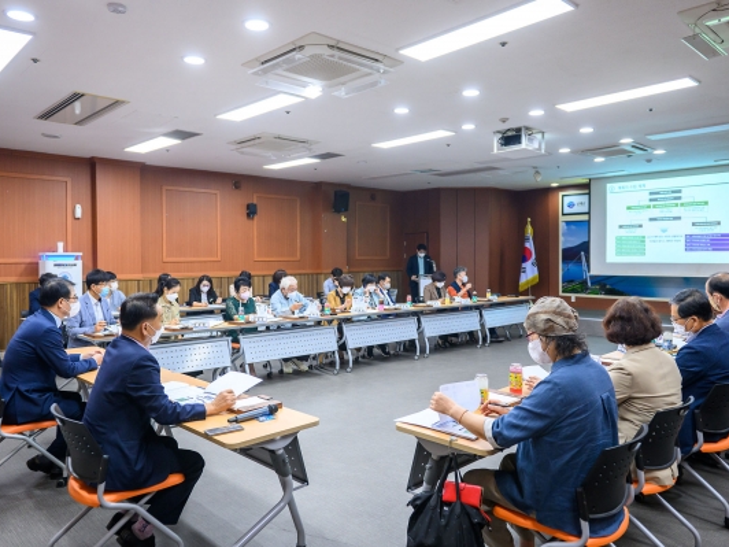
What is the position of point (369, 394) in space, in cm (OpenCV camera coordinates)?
(5, 133, 597)

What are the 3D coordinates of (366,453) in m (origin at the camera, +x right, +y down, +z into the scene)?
(0.02, 1.39, 4.18)

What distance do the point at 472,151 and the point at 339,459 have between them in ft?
20.0

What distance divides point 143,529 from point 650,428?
8.08ft

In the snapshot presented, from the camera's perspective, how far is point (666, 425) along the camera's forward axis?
2512 millimetres

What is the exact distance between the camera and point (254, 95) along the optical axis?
5598 millimetres

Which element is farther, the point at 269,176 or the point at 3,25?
the point at 269,176

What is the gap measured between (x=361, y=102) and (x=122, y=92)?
244 centimetres

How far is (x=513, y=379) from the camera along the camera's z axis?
300 cm

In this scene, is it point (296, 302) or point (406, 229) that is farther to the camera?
point (406, 229)

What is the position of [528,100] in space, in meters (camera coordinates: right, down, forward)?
(1.77, -1.87, 5.86)

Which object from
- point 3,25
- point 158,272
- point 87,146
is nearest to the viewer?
point 3,25

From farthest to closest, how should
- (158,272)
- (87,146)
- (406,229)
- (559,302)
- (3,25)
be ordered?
1. (406,229)
2. (158,272)
3. (87,146)
4. (3,25)
5. (559,302)

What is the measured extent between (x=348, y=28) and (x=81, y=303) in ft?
13.0

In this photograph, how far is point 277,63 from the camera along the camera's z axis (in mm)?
4471

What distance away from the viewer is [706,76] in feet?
16.7

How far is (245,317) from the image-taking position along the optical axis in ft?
21.9

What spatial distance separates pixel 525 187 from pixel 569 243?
69.8 inches

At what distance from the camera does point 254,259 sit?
11.2 meters

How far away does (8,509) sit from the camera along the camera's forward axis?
3219 mm

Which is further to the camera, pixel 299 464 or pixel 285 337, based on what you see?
pixel 285 337

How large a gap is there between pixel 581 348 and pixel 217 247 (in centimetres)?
941

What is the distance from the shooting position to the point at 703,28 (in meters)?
3.86
